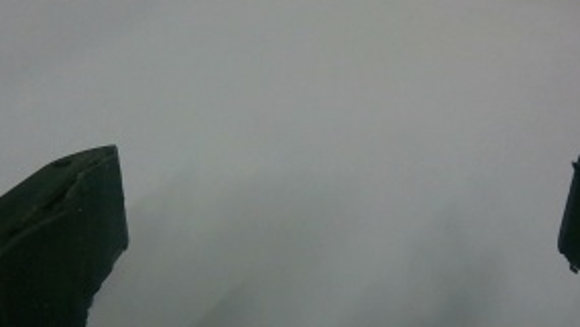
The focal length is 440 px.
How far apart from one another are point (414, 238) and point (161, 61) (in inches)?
4.73

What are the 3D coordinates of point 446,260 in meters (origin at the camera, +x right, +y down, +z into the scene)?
(0.048, 0.030, 0.136)

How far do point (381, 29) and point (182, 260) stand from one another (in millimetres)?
140

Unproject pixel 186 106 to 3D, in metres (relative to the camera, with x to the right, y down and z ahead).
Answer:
(-0.039, -0.022, 0.167)

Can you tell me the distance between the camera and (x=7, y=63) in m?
0.174

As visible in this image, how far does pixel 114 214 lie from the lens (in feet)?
0.286

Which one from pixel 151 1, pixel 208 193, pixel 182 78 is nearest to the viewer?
pixel 208 193

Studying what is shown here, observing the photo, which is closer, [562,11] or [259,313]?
[259,313]

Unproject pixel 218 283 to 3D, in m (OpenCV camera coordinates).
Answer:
(-0.020, 0.034, 0.127)

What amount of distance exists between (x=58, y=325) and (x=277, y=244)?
0.242 feet

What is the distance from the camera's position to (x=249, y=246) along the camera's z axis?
0.135m

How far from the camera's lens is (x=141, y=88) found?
0.171m

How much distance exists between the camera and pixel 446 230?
0.467ft

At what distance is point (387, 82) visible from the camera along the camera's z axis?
18.3cm

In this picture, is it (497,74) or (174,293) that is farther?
(497,74)

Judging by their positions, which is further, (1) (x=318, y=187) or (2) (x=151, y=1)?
(2) (x=151, y=1)

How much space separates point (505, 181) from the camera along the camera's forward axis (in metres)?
0.156

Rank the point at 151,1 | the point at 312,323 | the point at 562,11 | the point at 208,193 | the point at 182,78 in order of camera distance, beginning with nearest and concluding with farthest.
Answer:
the point at 312,323, the point at 208,193, the point at 182,78, the point at 151,1, the point at 562,11

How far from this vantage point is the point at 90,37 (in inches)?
7.36

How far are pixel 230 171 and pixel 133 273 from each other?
0.145 feet

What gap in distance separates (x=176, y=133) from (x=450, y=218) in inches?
3.91

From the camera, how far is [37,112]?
160mm

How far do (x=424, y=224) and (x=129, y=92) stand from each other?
11.8 cm
